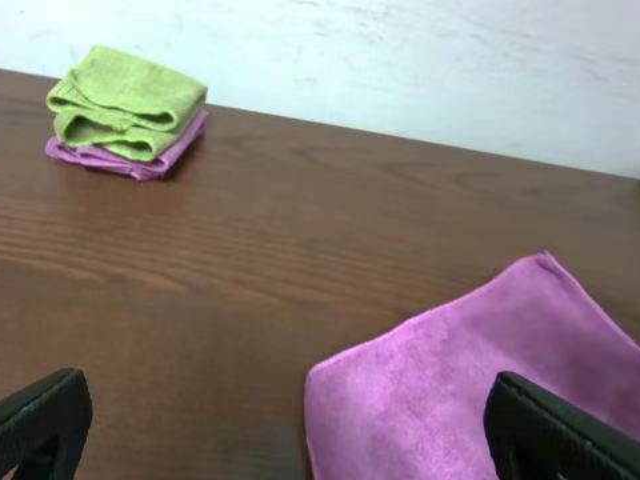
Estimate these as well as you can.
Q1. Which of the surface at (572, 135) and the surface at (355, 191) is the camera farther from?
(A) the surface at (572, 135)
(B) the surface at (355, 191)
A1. A

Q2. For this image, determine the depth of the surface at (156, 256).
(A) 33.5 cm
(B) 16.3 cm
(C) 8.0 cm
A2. A

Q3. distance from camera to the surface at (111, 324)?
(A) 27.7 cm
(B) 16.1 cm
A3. A

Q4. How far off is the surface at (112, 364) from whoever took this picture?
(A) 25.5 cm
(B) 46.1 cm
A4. A

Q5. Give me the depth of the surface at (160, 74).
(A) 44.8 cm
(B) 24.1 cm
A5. A

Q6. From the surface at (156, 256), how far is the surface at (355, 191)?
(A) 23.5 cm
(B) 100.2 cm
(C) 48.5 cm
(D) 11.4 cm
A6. A

